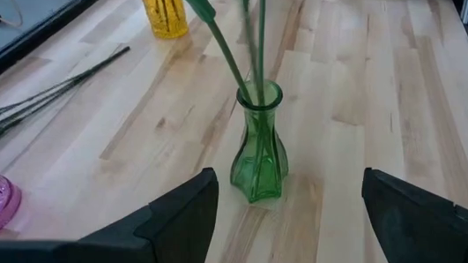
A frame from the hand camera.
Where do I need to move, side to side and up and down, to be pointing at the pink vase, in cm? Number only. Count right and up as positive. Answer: [-27.2, -9.7]
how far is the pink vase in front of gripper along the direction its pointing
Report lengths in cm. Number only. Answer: 14.3
